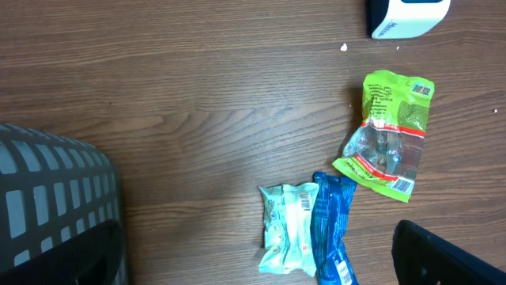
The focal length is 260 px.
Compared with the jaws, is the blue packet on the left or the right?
Right
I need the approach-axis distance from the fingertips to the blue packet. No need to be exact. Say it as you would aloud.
Twenty-one centimetres
